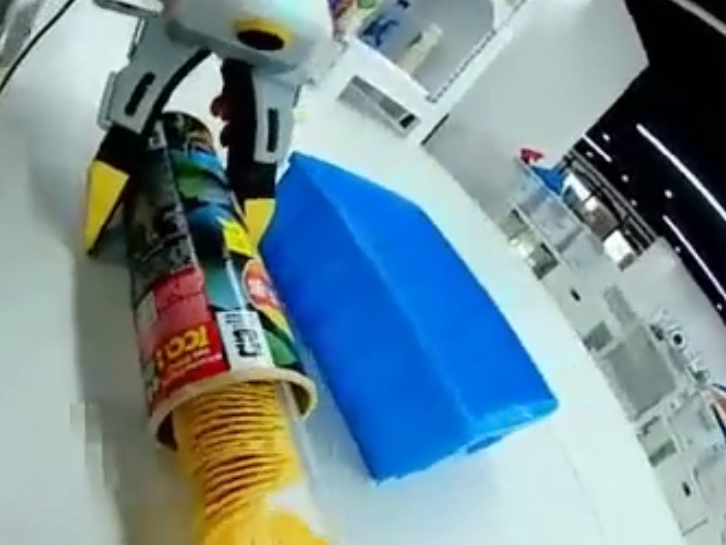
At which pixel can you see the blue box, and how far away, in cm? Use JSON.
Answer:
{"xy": [404, 321], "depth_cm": 24.5}

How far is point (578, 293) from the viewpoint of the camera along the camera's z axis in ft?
7.813

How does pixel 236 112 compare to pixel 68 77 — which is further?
pixel 68 77

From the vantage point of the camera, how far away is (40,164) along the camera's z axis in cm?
25.0

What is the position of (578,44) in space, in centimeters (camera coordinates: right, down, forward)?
(155.3, -162.2, 266.4)

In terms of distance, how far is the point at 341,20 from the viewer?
107.9 cm

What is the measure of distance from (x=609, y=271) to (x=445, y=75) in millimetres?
1802

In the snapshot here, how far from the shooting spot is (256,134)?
258 millimetres

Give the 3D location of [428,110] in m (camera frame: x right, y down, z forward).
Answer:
(0.203, -0.472, 1.273)

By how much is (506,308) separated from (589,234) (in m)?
2.087

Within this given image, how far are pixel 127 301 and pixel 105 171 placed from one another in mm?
72

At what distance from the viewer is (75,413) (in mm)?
155

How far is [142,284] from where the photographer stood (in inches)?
7.15

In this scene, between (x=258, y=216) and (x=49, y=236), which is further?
(x=258, y=216)

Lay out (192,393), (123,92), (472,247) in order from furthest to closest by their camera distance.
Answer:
(472,247) > (123,92) > (192,393)

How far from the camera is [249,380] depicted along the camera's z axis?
0.494 ft

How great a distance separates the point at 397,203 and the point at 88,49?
42.7 centimetres

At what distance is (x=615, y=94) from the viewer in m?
3.214

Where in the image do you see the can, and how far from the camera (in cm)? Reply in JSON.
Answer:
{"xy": [186, 256], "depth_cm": 18.1}
